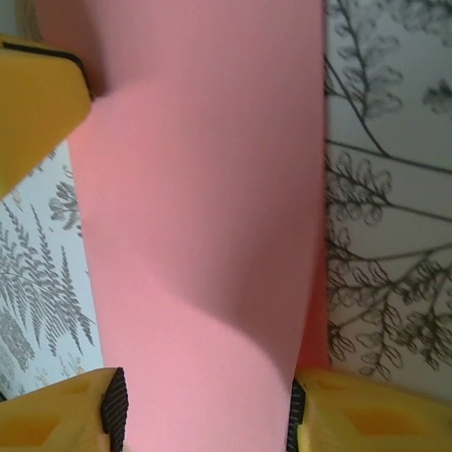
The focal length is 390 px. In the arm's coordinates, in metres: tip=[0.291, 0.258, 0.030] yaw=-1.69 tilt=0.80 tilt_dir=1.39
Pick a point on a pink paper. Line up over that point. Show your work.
Pink paper: at (196, 149)
Where the gripper would land: (251, 348)
Offset right in the picture ≈ -0.018 m
Offset up in the picture ≈ 0.051 m
Picture right, in the arm's axes = (cos(yaw), sin(yaw)) = (cos(-1.69), sin(-1.69)) = (-0.119, -0.993)
Picture up, in the arm's axes = (-sin(yaw), cos(yaw)) = (0.993, -0.119)
Move = offset right × picture right + offset up × picture up = -0.018 × (-0.119, -0.993) + 0.051 × (0.993, -0.119) = (0.053, 0.012) m
Target = tip + move = (0.291, 0.258) + (0.053, 0.012) = (0.344, 0.270) m
Distance to move = √(0.053² + 0.012²) = 0.054 m
Lined up to begin with (within 0.02 m)? 0.054 ≥ 0.02, so no
